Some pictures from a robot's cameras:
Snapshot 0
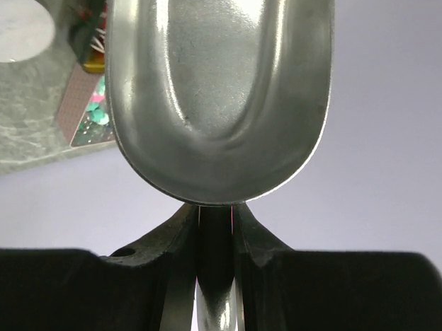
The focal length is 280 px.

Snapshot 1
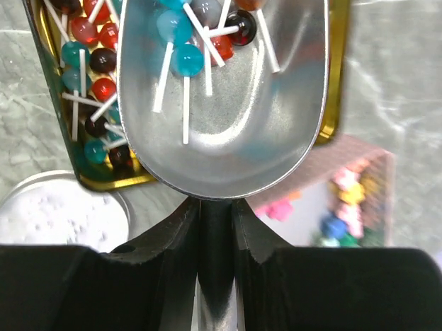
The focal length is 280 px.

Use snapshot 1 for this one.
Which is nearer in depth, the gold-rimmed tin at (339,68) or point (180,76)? point (180,76)
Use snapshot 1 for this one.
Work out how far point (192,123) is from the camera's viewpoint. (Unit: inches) approx. 4.6 inches
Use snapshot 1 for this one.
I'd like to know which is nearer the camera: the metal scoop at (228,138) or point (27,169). the metal scoop at (228,138)
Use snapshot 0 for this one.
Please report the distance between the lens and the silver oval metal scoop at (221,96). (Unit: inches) approx. 4.7 inches
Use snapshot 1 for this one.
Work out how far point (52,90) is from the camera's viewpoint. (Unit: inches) approx. 5.4 inches
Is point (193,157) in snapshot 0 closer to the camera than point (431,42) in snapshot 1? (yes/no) yes
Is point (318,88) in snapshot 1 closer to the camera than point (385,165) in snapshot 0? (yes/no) yes
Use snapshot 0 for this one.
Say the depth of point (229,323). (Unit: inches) approx. 4.5 inches
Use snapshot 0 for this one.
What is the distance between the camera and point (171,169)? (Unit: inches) approx. 4.4 inches
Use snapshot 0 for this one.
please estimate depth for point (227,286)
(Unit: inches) approx. 4.3 inches
